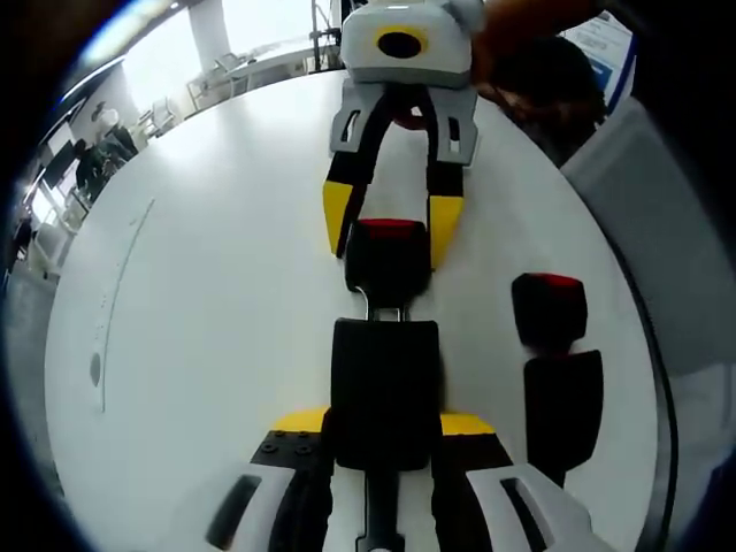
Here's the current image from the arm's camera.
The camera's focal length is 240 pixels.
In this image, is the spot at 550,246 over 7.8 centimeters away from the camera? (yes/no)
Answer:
yes
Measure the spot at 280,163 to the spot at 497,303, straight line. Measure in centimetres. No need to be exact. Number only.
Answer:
24
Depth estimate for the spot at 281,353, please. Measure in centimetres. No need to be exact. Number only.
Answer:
14
